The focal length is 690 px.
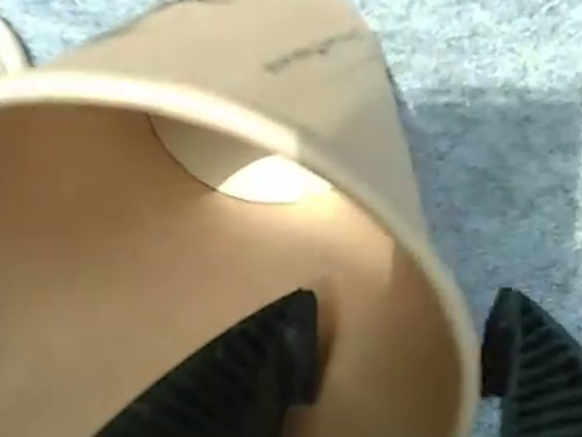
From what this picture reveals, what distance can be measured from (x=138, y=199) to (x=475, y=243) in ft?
0.274

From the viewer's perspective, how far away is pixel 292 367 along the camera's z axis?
0.393 ft

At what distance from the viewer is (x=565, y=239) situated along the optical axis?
17.0cm

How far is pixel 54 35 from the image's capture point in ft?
0.525

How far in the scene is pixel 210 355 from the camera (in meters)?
0.112

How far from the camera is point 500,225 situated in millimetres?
170

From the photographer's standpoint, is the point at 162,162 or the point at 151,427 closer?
the point at 151,427

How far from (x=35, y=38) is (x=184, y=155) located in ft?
0.136

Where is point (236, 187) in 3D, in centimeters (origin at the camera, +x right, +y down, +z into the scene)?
(-1.4, -0.8, 17.8)

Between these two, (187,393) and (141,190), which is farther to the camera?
(141,190)

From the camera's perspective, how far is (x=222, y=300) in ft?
0.529

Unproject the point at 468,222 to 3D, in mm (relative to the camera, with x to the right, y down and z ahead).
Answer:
(45, 1, 171)

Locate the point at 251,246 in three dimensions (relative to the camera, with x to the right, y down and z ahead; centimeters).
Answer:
(-1.0, 0.7, 17.2)

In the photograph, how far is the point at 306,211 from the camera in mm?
176

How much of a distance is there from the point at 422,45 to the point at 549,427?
8.9 cm

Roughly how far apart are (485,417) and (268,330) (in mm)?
107

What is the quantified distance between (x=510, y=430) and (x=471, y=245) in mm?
87

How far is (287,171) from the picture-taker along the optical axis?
0.173 m

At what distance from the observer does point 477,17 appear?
0.477ft

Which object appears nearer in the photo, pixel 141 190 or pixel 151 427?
pixel 151 427
